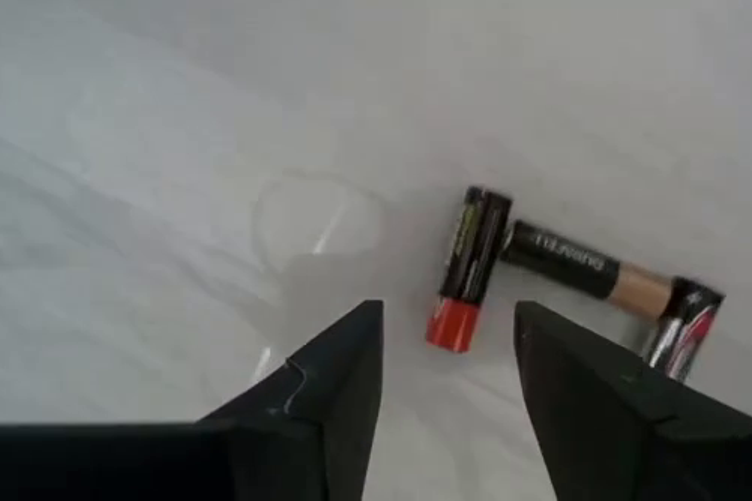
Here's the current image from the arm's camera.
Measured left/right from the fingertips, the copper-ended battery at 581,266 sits 4 cm right.
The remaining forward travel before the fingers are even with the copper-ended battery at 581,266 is 3 cm.
